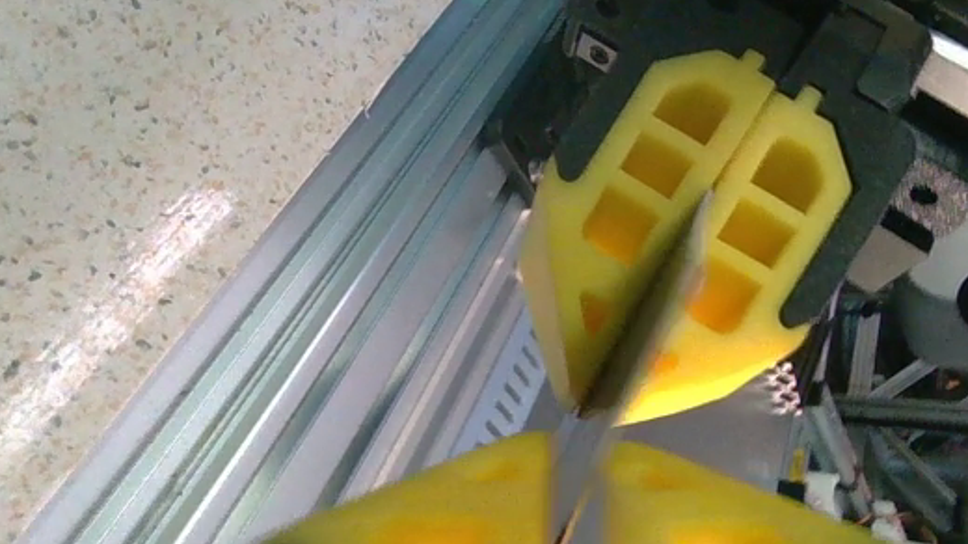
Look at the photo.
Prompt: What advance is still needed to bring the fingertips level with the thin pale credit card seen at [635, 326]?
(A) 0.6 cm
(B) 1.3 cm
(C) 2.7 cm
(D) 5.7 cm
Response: (C) 2.7 cm

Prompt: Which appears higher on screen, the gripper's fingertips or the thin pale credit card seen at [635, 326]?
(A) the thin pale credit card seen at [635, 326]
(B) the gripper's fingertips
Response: (A) the thin pale credit card seen at [635, 326]

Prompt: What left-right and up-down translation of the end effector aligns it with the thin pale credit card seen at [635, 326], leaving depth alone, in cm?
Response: right by 0.9 cm / up by 0.4 cm

